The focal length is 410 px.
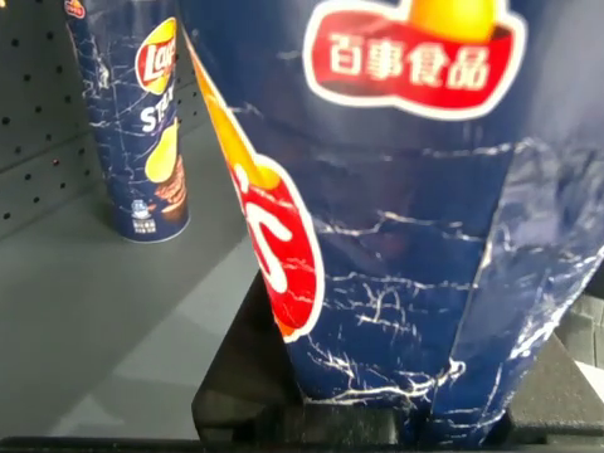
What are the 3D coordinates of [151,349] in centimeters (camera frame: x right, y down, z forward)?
(-10.4, 8.6, 30.1)

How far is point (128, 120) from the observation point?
0.302 metres

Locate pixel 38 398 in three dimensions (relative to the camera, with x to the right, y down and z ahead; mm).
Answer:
(-158, 104, 265)

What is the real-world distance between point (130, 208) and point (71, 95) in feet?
0.324

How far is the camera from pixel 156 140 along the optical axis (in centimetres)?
32.0

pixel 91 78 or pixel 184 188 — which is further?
pixel 184 188

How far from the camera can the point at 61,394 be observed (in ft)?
0.881

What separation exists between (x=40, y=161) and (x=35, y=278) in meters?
0.093

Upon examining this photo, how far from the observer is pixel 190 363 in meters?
0.299

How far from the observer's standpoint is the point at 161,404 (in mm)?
275

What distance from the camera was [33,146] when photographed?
338mm

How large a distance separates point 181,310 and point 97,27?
19.7 cm

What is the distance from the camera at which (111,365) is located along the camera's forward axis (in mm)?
288

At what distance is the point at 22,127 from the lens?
324 mm

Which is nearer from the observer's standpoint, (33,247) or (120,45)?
(120,45)

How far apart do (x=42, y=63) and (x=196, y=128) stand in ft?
0.685

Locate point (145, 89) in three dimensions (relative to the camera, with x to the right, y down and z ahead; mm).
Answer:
(-104, -91, 291)

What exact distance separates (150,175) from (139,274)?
0.080m

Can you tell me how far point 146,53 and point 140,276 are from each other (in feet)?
0.550

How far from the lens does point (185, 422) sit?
26.9 centimetres
